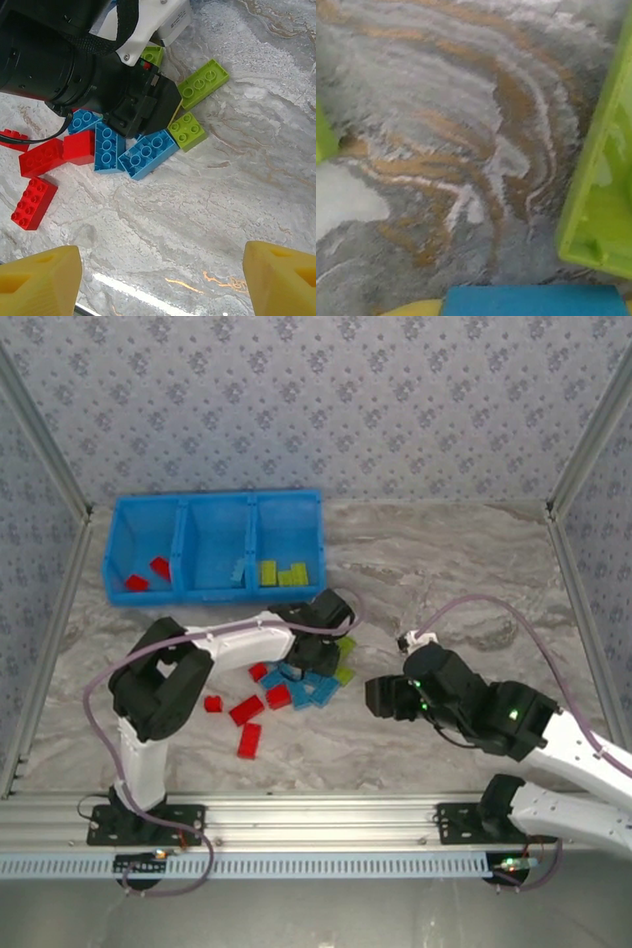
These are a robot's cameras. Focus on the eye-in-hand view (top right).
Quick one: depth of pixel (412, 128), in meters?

~0.097m

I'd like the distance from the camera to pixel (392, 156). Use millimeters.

~98mm

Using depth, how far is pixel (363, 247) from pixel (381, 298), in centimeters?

~1.1cm

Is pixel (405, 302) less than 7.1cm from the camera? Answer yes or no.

no

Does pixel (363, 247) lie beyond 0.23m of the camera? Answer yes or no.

no

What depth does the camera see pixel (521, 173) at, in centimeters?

~9.7cm

